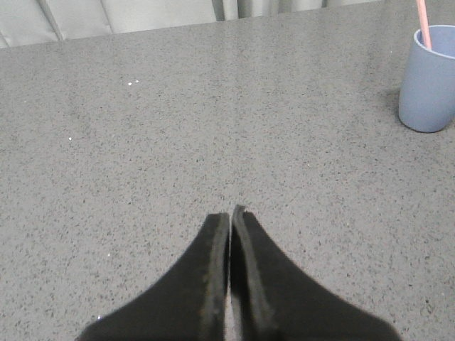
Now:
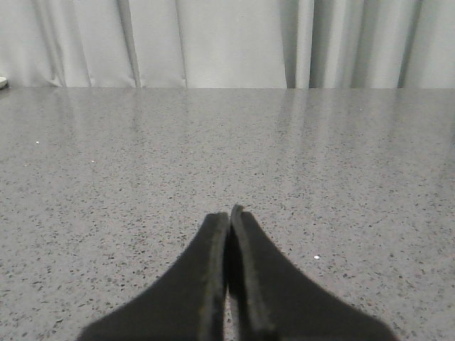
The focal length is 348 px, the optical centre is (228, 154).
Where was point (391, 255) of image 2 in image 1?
[299, 232]
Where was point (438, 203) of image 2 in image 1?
[337, 170]
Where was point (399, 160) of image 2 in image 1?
[313, 122]
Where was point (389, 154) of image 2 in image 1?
[306, 115]
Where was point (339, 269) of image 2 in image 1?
hidden
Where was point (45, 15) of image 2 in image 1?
out of view
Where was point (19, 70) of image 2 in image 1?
out of view
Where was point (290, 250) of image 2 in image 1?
hidden
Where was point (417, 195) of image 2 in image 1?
[323, 164]
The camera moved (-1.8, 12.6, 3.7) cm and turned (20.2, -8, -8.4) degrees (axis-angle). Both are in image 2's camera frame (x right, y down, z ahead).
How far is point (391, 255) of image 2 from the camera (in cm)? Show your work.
Match in image 1: (299, 232)
Lens distortion: small
With the camera's turn undone = (299, 232) rotated by (-20.2, 8, 8.4) degrees = (344, 402)
Parallax in y = 402 − 255 = 147 px
Pixels from centre = 402 − 154 = 248 px
Depth = (focal length × move down − pixels from centre × move ahead) ÷ parallax = (348 × 12.6 − 248 × 3.7) ÷ 147 = (4384.8 − 917.6) ÷ 147 = 3467.2 ÷ 147 = 23.6 cm
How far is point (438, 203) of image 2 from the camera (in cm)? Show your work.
Match in image 1: (337, 170)
Lens distortion: small
With the camera's turn undone = (337, 170) rotated by (-20.2, 8, 8.4) degrees = (393, 328)
Parallax in y = 328 − 203 = 125 px
Pixels from centre = 328 − 154 = 174 px
Depth = (focal length × move down − pixels from centre × move ahead) ÷ parallax = (348 × 12.6 − 174 × 3.7) ÷ 125 = (4384.8 − 643.8) ÷ 125 = 3741 ÷ 125 = 29.9 cm
